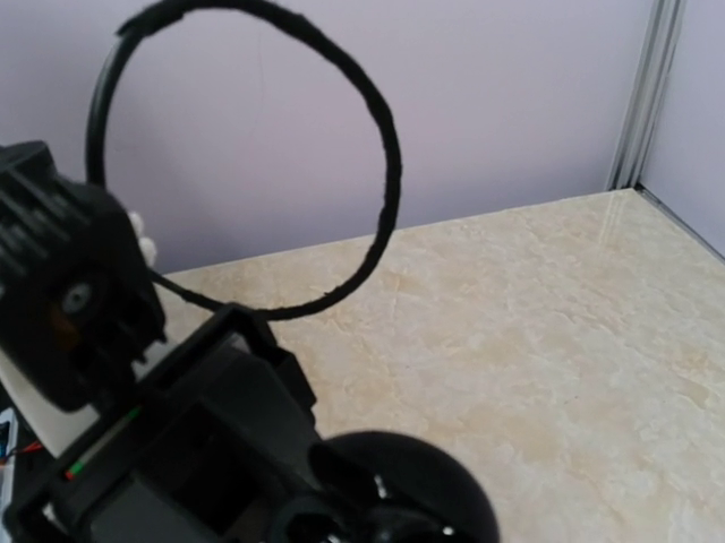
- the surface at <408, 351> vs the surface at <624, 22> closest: The surface at <408, 351>
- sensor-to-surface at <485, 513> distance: 0.104m
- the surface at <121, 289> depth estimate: 0.116m
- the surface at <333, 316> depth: 0.577m
